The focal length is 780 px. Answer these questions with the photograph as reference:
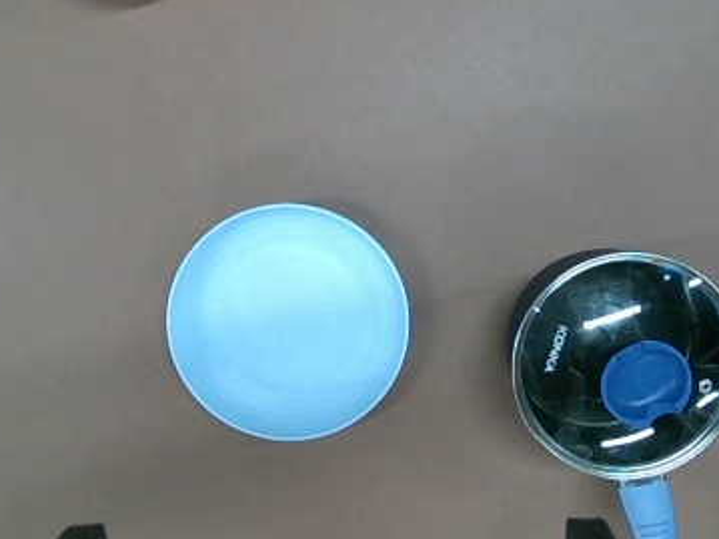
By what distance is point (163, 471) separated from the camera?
691 millimetres

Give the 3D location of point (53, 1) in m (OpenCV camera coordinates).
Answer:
(-0.254, -0.223, 0.645)

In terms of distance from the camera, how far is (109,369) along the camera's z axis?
684 mm

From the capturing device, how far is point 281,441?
0.662 metres

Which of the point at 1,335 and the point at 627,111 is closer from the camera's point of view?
the point at 627,111

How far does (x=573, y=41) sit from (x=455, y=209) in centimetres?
16.6

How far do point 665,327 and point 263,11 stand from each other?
39.9cm

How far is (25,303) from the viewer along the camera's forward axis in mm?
681

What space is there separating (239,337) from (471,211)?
224mm

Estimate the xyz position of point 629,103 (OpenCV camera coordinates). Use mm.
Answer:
(221, -136, 621)

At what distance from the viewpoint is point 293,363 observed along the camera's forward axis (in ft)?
2.185

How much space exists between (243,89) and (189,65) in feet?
0.161

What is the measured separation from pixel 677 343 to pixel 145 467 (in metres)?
0.457

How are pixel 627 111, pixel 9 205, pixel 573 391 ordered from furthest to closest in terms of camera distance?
pixel 9 205
pixel 627 111
pixel 573 391

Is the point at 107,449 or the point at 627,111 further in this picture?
the point at 107,449

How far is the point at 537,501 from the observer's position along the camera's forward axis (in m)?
0.668

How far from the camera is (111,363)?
68.3cm

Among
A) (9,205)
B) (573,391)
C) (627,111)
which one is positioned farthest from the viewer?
(9,205)

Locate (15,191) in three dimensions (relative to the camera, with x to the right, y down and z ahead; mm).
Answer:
(-294, -67, 670)

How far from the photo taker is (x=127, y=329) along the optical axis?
67.9cm

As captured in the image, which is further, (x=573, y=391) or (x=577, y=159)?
(x=577, y=159)

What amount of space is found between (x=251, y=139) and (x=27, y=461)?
0.348 metres

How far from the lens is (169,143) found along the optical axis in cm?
65.7
